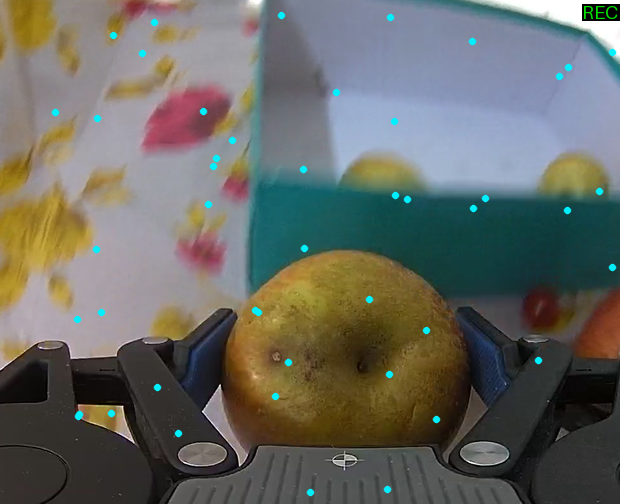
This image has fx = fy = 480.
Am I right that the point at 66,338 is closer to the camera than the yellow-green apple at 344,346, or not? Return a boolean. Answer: false
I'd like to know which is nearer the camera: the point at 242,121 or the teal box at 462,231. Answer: It looks like the teal box at 462,231 is nearer.
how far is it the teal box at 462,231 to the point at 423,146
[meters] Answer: Best guess: 0.167 m.
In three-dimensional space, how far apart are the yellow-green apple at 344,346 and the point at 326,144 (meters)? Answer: Straight line: 0.278 m.
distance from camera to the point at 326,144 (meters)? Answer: Around 0.362 m.
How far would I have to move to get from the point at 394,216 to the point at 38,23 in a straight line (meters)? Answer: Around 0.334 m, point to point.
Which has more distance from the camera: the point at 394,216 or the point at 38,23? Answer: the point at 38,23
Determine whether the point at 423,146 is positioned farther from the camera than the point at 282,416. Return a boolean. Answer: true
